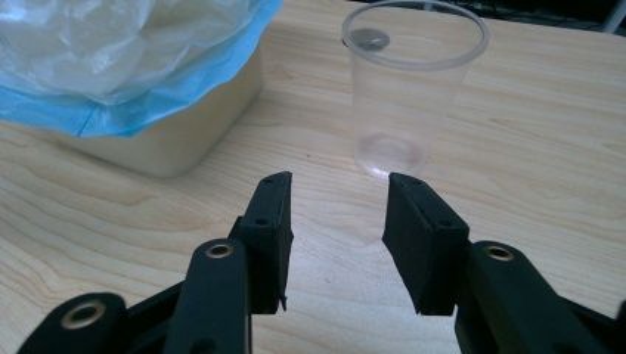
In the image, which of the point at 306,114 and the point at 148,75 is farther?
the point at 306,114

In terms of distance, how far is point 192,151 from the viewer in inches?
8.78

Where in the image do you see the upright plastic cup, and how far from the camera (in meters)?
(408,89), 0.155 meters

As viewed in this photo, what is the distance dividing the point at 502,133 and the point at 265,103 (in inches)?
7.44

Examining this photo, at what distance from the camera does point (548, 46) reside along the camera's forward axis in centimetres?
31.1

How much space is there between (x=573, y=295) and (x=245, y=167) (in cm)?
20.6

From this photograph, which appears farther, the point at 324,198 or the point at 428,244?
the point at 324,198

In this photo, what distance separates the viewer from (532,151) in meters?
0.23

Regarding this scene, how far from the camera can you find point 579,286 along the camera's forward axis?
168mm

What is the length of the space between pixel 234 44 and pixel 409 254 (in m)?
0.17

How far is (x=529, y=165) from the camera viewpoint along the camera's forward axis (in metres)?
0.22

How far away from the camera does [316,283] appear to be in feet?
0.57

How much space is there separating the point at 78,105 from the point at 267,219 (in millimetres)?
129

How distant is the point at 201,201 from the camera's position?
8.40 inches

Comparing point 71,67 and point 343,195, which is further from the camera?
point 343,195

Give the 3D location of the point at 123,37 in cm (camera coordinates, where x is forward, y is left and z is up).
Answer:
(13.3, 7.9, 5.9)

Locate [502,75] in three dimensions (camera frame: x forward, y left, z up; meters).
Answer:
(0.285, -0.171, 0.091)

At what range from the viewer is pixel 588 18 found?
1604mm
